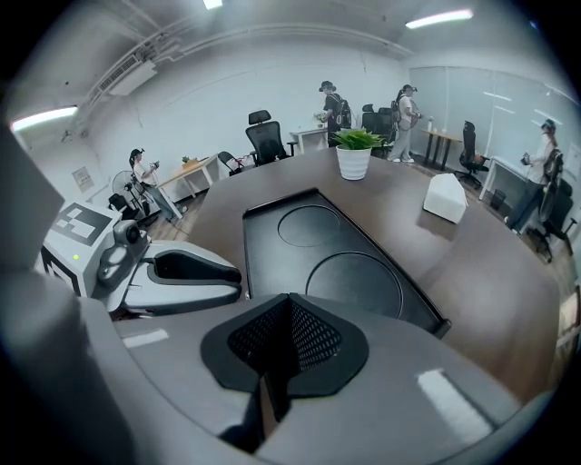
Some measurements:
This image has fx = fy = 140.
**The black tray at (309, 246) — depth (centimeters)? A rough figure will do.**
Close to 15 centimeters.

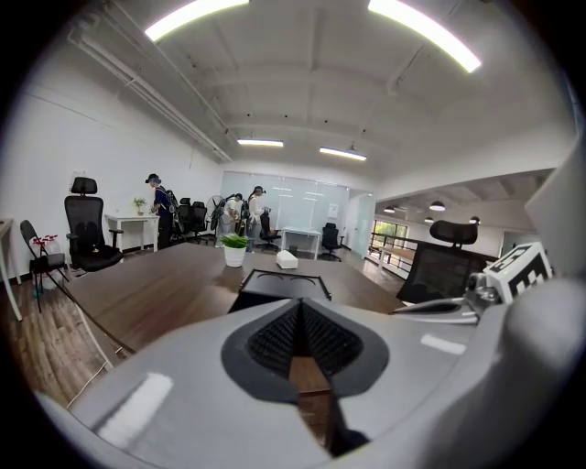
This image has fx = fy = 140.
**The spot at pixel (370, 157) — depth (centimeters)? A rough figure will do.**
Close to 386 centimeters.

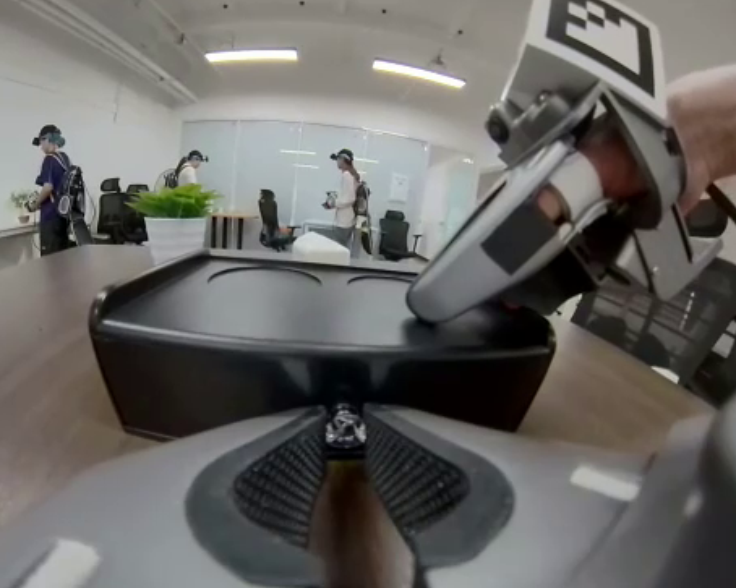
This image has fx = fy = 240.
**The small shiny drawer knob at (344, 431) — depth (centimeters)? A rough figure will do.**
Close to 11 centimeters.

